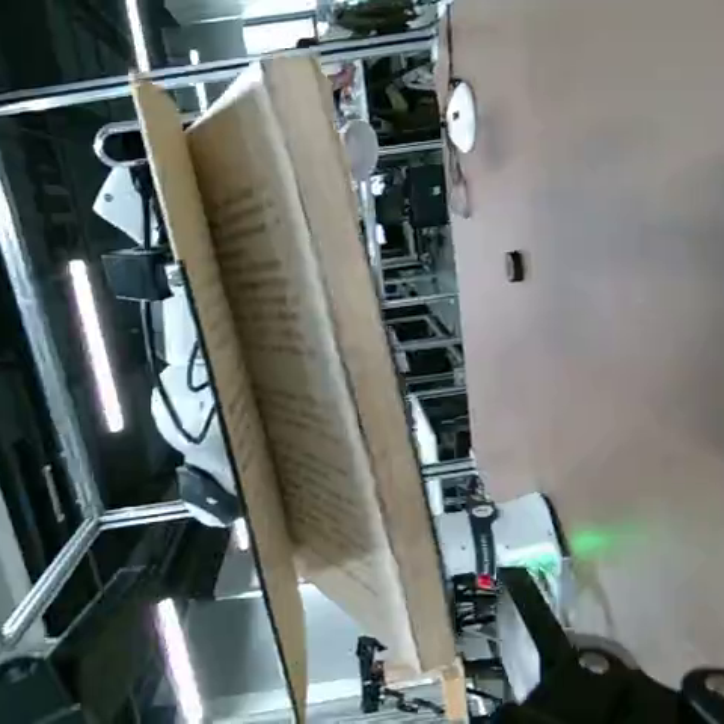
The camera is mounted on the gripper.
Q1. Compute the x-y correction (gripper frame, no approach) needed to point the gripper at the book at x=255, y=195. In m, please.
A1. left: 0.028 m / up: 0.108 m

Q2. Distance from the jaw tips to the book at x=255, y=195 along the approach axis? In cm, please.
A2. 6.3 cm

